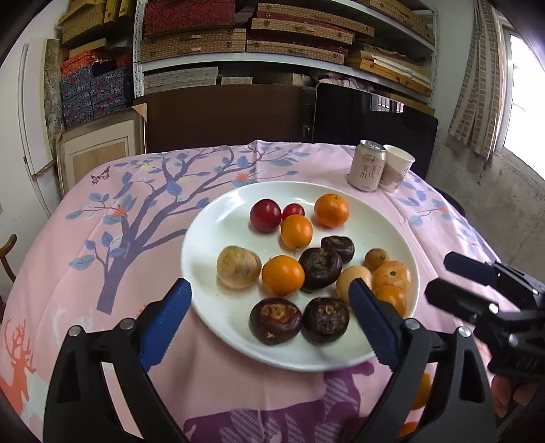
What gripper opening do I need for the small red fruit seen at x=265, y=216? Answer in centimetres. 3.7cm
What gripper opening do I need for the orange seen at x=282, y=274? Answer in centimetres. 3.6cm
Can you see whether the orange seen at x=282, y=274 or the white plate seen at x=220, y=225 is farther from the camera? The white plate
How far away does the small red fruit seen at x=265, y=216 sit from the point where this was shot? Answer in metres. 0.243m
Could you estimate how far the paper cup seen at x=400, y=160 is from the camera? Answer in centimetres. 33.2cm
